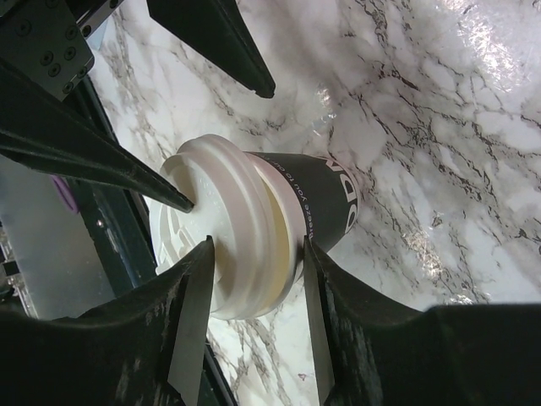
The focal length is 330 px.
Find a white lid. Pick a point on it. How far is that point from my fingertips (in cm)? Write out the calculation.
Where the fingertips would meet: pixel (259, 248), depth ≈ 14.9 cm
White lid: pixel (211, 171), depth ≈ 13.9 cm
Ahead = object depth - fingertip depth = 13.9 - 14.9 = -1.0 cm
Right of the fingertips ≈ -1.9 cm
Down from the fingertips ≈ -3.4 cm
Total distance = √(ahead² + right² + down²) = √((-1.0)² + (-1.9)² + (-3.4)²) = 4.0 cm
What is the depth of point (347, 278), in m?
0.098
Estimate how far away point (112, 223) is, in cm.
44.7
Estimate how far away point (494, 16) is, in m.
0.170
